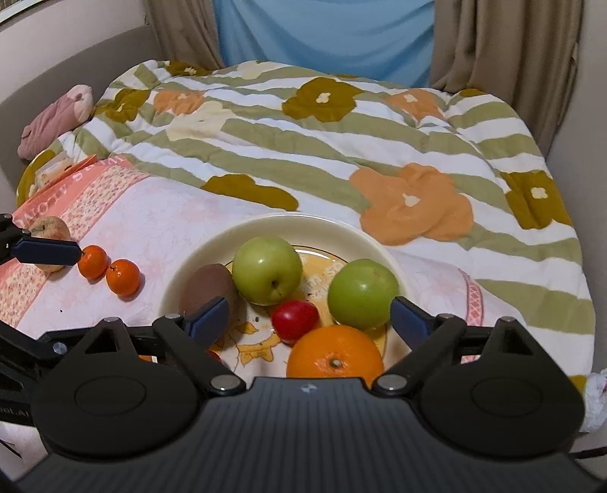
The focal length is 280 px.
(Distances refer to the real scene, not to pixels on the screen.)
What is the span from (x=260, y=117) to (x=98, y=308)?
0.730 m

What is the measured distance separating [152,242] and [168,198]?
74 millimetres

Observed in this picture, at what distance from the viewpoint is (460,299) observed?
0.724 ft

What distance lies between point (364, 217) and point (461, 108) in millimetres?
644

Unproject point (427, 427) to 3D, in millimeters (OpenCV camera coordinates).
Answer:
(23, 37, 42)

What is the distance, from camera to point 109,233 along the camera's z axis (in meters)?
0.295

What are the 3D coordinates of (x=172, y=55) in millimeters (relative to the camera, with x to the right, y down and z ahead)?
(-792, -1057, 1281)

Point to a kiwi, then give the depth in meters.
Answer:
(207,290), 0.195 meters

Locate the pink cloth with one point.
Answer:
(152,228)

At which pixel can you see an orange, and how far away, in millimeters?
(334, 355), 148 millimeters

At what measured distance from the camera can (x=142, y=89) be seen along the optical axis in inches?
39.54

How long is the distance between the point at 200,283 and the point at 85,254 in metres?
0.163

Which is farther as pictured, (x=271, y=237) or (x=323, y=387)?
(x=271, y=237)

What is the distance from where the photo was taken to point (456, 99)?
33.25 inches

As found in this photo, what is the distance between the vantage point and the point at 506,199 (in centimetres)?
54.0

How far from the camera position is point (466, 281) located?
24.7cm

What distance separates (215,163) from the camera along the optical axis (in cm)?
71.3

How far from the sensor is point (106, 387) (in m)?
0.045

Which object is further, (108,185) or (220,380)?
(108,185)

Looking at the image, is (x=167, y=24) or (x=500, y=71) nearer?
(x=500, y=71)
